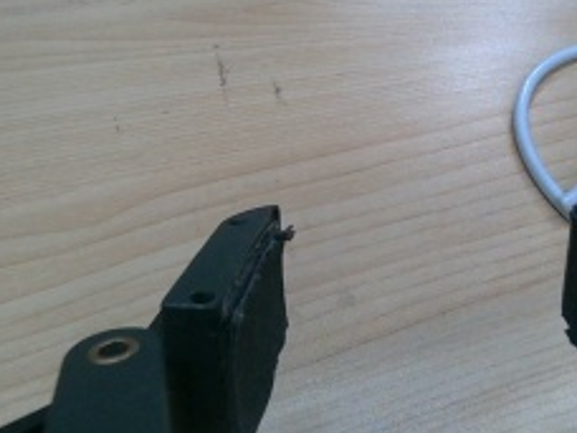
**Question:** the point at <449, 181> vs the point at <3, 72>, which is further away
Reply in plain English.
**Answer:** Farther: the point at <3, 72>

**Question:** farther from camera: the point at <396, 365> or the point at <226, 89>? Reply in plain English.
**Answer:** My answer is the point at <226, 89>.

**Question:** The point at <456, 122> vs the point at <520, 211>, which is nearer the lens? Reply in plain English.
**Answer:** Going with the point at <520, 211>.

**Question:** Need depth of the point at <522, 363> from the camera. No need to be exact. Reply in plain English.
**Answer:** Its depth is about 15 cm.

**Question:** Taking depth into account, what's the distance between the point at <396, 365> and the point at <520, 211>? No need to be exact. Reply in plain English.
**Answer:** Estimated: 7 cm.

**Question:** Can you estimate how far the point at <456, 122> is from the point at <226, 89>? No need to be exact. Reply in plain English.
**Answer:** Estimated: 10 cm.

